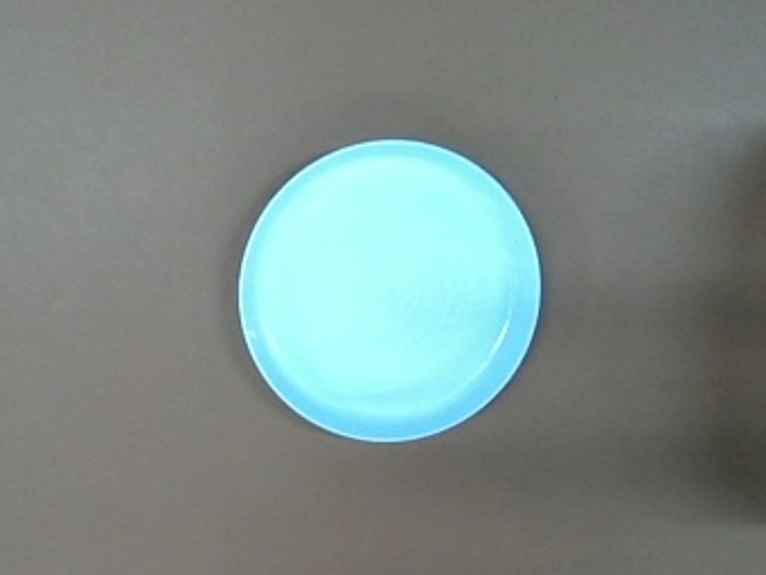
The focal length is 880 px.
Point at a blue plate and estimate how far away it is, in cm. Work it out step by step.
Position in the image: (390, 262)
Endpoints: (239, 290), (539, 290)
Span in the image = 539 - 239 = 300 px
Actual span ~ 18.6 cm
Depth = focal length * actual span / span in the image = 880 * 18.6 / 300 = 54.6 cm
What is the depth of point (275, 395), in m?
0.578
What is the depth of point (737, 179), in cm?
53.3
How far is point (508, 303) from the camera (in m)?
0.546
